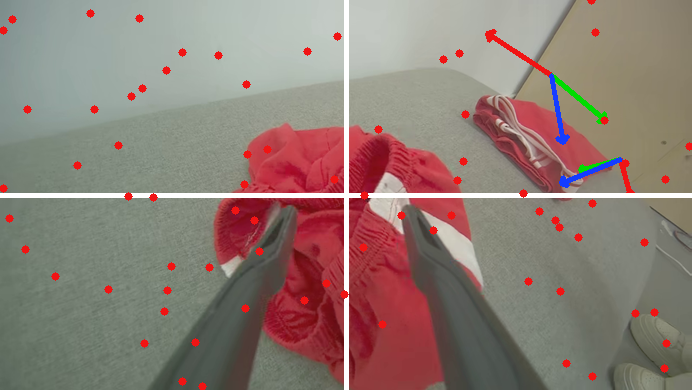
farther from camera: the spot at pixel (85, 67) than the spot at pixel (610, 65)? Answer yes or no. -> No
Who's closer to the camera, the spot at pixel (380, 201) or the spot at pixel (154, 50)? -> The spot at pixel (380, 201)
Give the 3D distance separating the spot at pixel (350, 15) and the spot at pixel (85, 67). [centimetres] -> 46.5cm
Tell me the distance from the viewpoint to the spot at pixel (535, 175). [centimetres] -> 32.3cm
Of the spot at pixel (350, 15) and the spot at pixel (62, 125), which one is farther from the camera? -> The spot at pixel (350, 15)
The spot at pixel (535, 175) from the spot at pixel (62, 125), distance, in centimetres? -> 68.1cm
